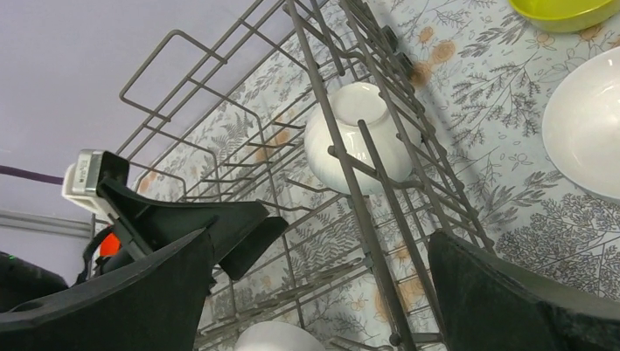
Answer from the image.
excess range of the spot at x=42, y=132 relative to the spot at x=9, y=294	45 cm
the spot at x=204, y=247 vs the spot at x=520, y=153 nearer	the spot at x=204, y=247
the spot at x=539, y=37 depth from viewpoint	37 cm
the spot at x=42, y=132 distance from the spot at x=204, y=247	73 cm
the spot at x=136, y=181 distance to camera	87 cm
